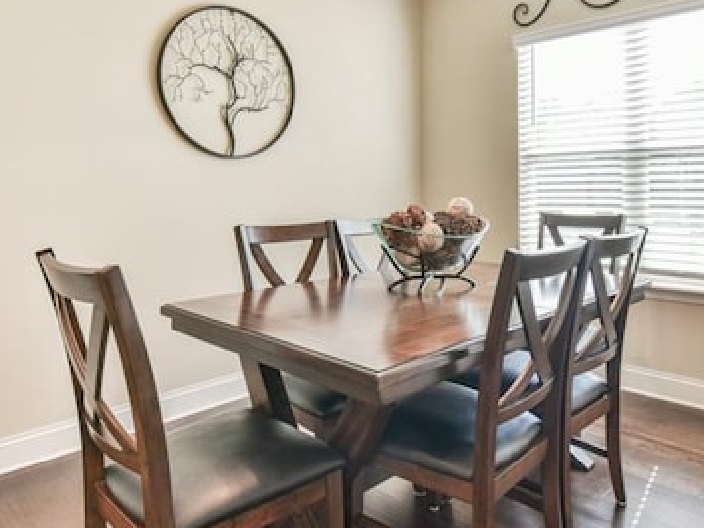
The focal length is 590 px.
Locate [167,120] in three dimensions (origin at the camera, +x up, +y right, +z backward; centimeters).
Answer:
(69, -86, -281)

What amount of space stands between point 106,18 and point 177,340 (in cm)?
151

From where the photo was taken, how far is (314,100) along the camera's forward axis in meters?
3.36

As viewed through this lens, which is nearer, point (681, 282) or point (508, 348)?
point (508, 348)

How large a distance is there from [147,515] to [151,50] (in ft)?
7.11

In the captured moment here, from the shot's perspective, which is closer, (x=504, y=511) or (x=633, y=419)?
(x=504, y=511)

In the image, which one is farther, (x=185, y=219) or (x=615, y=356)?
(x=185, y=219)

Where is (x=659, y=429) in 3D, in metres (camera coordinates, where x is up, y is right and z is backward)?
(-0.74, 1.38, -2.61)

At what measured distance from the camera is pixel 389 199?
12.6 feet

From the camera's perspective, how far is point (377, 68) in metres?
3.68

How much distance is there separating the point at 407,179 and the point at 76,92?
208cm

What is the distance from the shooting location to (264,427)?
159 cm

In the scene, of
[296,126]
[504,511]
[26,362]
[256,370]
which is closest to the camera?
[256,370]

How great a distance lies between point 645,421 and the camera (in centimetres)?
270

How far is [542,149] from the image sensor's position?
3.34 metres

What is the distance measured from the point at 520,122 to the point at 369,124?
37.0 inches

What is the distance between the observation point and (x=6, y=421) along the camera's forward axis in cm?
253

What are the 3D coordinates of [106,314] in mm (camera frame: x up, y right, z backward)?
(-87, -450, -1153)

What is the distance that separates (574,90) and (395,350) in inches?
96.6

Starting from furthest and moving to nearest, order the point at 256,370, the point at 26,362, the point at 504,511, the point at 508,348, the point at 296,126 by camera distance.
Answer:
the point at 296,126 > the point at 26,362 > the point at 504,511 > the point at 256,370 > the point at 508,348

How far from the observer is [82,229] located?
2633 millimetres

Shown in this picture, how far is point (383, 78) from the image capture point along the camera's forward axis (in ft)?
12.2

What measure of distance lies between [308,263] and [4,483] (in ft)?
4.59
